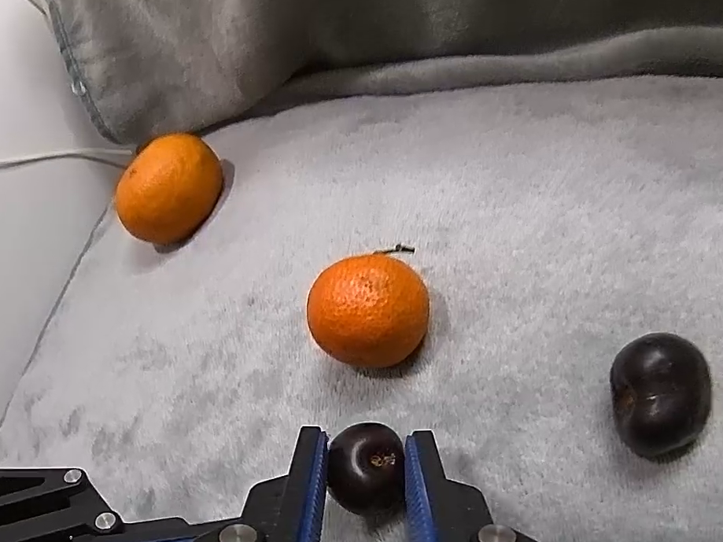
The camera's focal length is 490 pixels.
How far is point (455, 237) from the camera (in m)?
0.16
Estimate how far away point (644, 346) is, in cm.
9.4
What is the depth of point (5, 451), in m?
0.31
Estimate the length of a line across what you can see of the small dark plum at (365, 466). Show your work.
Actual span: about 2.5 cm
Edges: (365, 422), (365, 516)
Apparent span = 516 - 422 = 94 px
